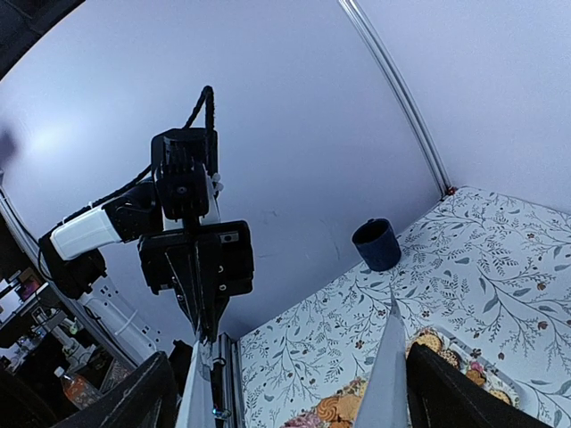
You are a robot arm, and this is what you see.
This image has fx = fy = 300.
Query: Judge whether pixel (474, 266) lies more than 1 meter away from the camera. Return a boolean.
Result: false
